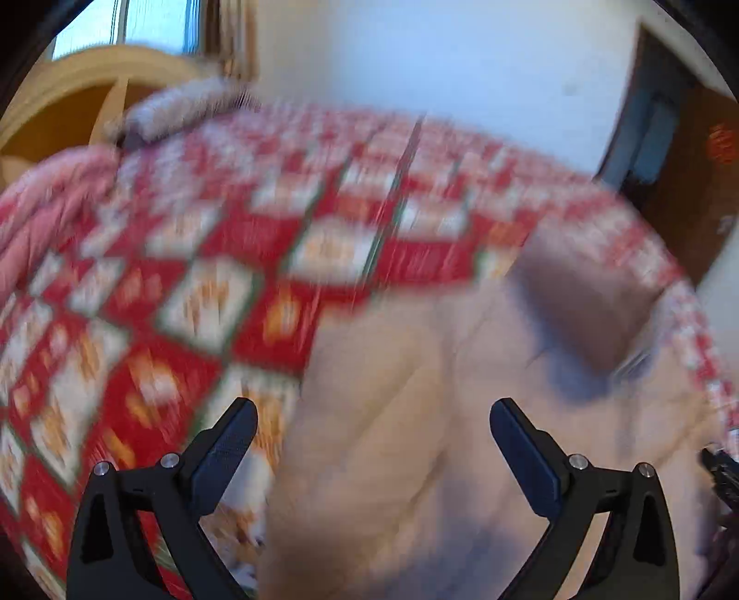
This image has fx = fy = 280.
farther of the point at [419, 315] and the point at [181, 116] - The point at [181, 116].
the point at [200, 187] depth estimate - 14 in.
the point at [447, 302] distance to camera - 8 in.
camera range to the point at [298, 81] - 52 in.
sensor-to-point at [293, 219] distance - 12 in.
